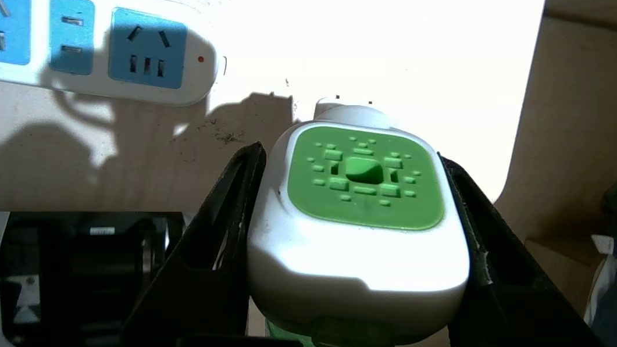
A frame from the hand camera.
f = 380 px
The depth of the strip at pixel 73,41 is 19.1 centimetres.
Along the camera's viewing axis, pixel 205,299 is 6.7 centimetres out.
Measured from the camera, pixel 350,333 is 7.2 centimetres away.
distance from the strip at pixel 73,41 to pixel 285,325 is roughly 19.0 centimetres
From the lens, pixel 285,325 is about 7.6 centimetres away.
